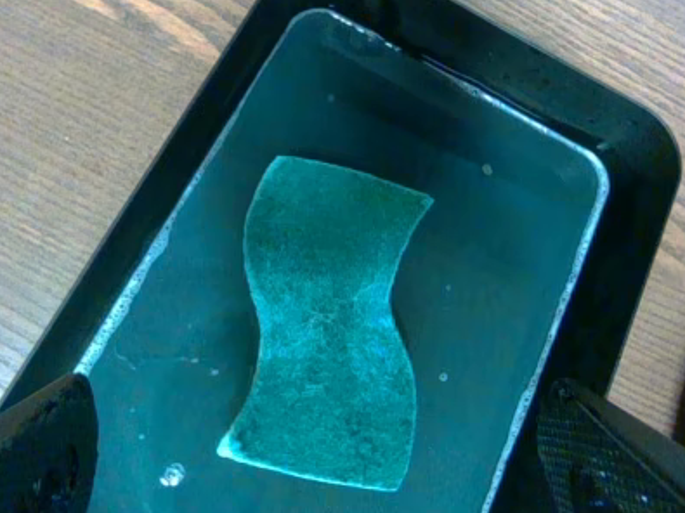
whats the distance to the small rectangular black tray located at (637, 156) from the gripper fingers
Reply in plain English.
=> Straight-line range from the fingertips to the small rectangular black tray: 21 cm.
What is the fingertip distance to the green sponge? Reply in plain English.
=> The gap from the gripper tips to the green sponge is around 11 cm.
